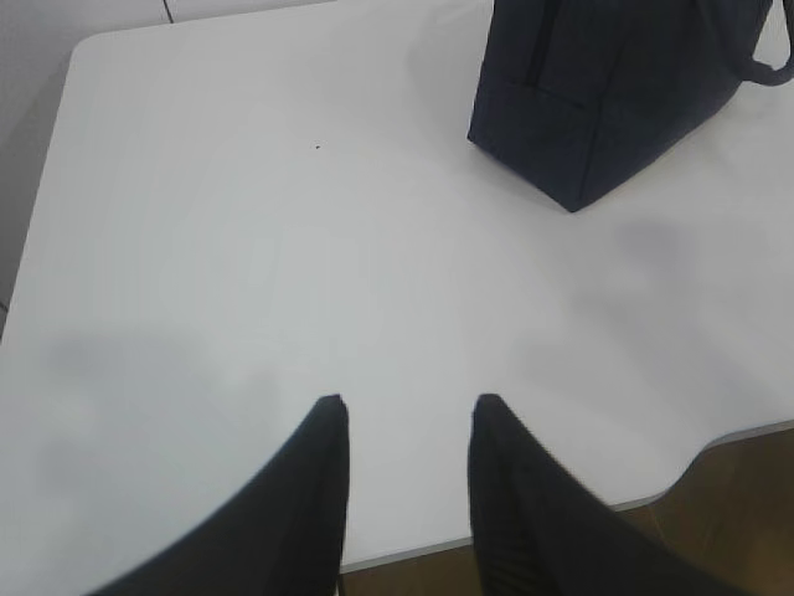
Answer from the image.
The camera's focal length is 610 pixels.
Is the gripper more to the left than the zipper is?
Answer: yes
Is the gripper more to the left than the bag at x=593, y=86 is?
Answer: yes
How far should the end effector advance along its axis to be level with the bag at x=593, y=86? Report lengths in millimeters. A rough figure will do.
Answer: 340 mm
fingertips to the zipper, forward component along the approach axis only? Report lengths in millimeters. A rough figure will do.
Answer: 348 mm
